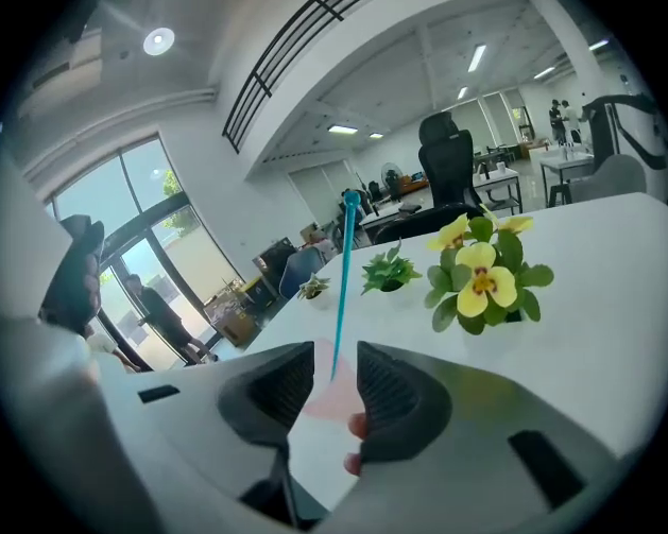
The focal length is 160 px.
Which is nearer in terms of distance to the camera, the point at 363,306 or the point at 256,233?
the point at 363,306

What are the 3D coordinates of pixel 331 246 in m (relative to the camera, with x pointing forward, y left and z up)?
(3.063, 0.041, 0.389)

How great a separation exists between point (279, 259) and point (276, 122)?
6.845ft

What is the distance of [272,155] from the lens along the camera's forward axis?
9.782 feet

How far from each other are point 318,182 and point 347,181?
4.680ft

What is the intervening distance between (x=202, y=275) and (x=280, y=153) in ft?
9.982

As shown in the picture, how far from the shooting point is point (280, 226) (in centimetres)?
337.9

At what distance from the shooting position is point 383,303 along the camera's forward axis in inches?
11.95

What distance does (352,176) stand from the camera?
17.943 feet

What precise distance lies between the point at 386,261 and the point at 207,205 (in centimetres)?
335.0

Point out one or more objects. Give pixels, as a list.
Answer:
- stick (343, 276)
- cup (329, 401)

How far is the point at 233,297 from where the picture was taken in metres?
2.281

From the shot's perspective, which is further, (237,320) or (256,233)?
(256,233)

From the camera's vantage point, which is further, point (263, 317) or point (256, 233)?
point (256, 233)

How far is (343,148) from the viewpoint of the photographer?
15.506 ft

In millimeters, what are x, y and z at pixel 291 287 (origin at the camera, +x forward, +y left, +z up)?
(951, 258, -123)

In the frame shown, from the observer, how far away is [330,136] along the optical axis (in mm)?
3397

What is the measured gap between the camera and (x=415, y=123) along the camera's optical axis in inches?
145.93
